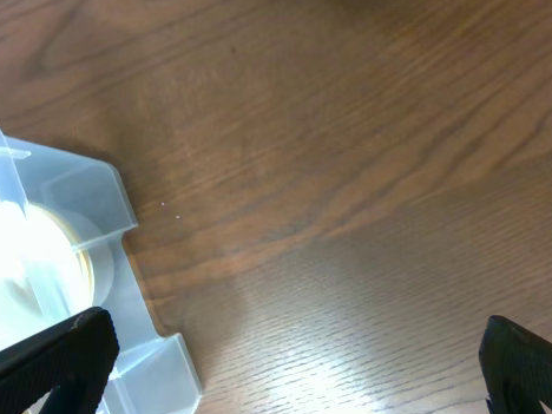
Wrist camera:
**Question:** Along the viewing direction, how far away is the spot at pixel (280, 60) (centimetres)?
**Answer:** 31.5 centimeters.

**Question:** Tell me which of the spot at pixel (524, 356) and the spot at pixel (143, 131) sits nearer to the lens.
**Answer:** The spot at pixel (524, 356).

**Question:** Depth reading at the spot at pixel (478, 316) (centimetres)?
**Answer:** 29.4 centimeters.

**Question:** Say whether the spot at pixel (142, 370) is located less than 71 centimeters from the camera that shot this. (Y/N)
**Answer:** Y.

**Question:** The spot at pixel (143, 131) to the spot at pixel (524, 356), how far (centimetres)?
**Answer:** 33.0 centimeters.

**Question:** depth from camera for the spot at pixel (278, 401)
In centimetres, please.
**Answer:** 33.0 centimeters.

**Question:** How far does the camera sit from the spot at pixel (77, 14) (centimetres)?
**Answer:** 35.0 centimeters.

**Question:** The spot at pixel (478, 316) is how far from the spot at pixel (77, 14) (centimetres)?
**Answer:** 43.1 centimeters.

